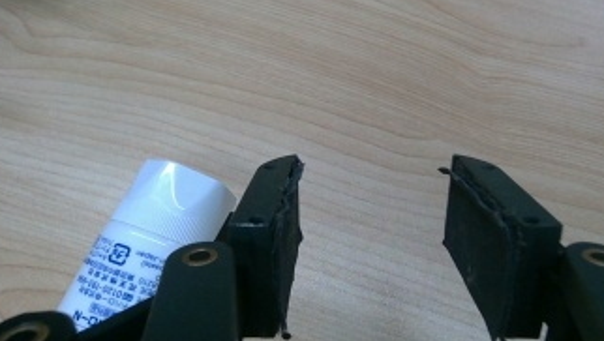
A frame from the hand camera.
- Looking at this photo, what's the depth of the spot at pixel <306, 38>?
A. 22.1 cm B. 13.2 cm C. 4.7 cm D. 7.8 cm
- A
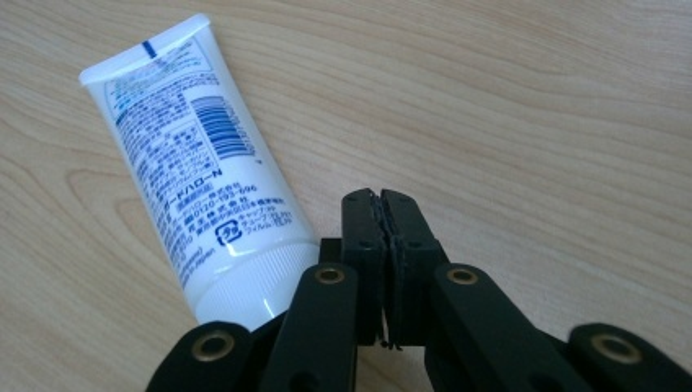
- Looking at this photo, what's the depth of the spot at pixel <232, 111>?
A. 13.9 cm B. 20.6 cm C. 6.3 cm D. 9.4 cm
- A
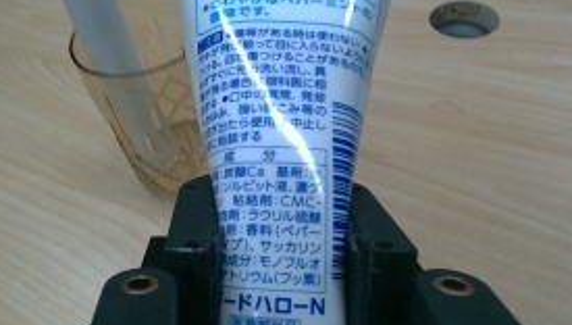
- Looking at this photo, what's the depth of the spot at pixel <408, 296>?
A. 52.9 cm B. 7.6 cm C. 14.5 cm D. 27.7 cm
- B
